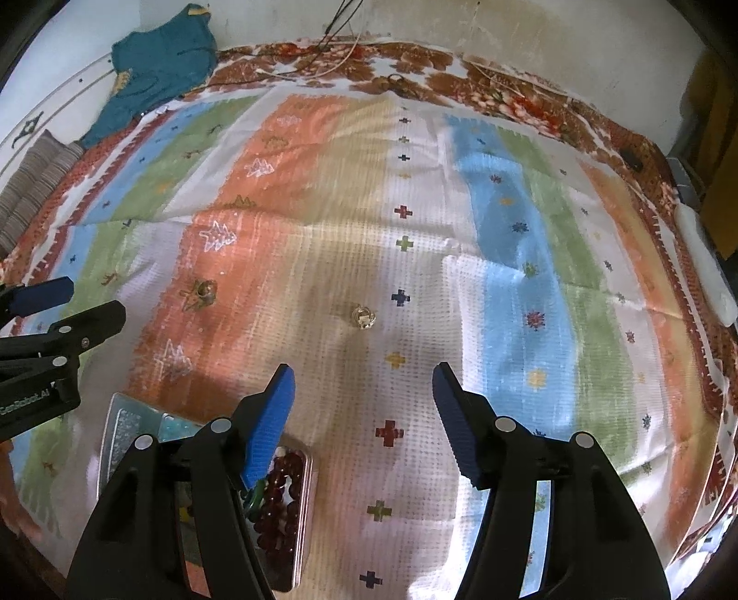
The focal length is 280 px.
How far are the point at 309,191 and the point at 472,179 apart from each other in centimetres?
21.6

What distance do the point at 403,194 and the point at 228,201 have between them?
0.680 feet

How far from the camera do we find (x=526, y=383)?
216 mm

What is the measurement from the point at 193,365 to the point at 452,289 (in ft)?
0.769

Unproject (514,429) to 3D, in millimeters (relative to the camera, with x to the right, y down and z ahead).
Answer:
(44, 39, 72)

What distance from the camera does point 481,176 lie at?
1.152 feet

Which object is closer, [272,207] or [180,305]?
[180,305]

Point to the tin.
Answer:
[119,424]

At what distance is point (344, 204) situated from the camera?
11.53 inches

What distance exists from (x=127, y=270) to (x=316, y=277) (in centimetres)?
22.0

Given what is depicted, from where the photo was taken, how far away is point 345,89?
18.63 inches

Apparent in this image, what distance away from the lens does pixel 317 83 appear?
18.95 inches

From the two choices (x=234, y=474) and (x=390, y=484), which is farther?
(x=390, y=484)

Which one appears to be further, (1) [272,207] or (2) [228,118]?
(2) [228,118]

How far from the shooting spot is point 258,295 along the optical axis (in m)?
0.238

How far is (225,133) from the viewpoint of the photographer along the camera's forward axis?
0.362 m

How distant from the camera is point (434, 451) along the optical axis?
0.176 meters

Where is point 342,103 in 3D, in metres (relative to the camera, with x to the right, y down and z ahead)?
(-0.049, -0.366, 0.430)
